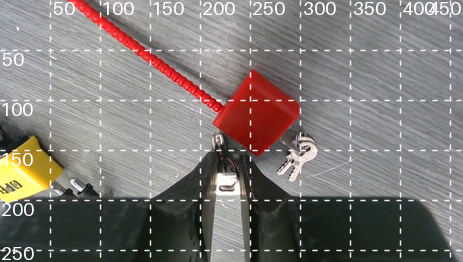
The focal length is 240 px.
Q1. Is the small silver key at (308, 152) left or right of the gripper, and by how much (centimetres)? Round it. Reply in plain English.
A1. 5 cm right.

